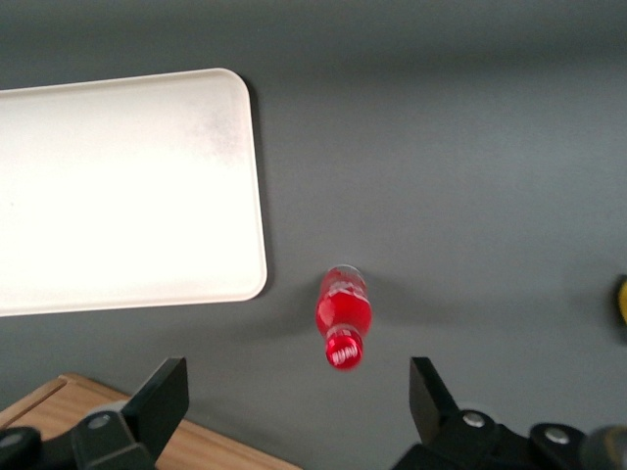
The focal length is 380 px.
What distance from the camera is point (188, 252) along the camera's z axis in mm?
445

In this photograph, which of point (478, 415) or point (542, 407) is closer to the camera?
point (478, 415)

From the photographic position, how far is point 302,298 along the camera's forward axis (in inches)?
17.55

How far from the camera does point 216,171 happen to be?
43.3 centimetres

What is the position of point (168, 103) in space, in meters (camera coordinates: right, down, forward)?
(-0.170, -0.150, 0.426)

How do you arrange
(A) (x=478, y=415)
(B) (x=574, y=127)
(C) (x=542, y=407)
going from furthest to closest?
(C) (x=542, y=407) > (B) (x=574, y=127) > (A) (x=478, y=415)

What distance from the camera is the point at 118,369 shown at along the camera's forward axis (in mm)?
465

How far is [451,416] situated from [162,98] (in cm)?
44.0

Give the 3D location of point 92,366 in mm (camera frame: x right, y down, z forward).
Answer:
(-281, 164, 466)

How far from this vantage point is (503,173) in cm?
42.0

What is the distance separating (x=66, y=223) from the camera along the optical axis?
44.7cm

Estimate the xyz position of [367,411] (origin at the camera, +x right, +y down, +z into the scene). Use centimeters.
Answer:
(6.1, 21.6, 45.9)

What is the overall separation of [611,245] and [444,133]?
0.23 metres

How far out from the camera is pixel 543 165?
1.368ft

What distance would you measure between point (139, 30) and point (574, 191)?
1.702ft

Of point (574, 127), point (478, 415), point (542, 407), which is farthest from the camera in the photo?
point (542, 407)

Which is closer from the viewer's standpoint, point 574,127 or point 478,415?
point 478,415

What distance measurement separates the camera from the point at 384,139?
422mm

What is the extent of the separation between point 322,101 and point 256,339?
0.29 meters

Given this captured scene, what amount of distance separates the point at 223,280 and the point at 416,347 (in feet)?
0.79

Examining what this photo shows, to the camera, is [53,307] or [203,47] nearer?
[203,47]

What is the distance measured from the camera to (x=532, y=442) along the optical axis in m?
0.09

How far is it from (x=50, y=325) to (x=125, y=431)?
0.47 meters
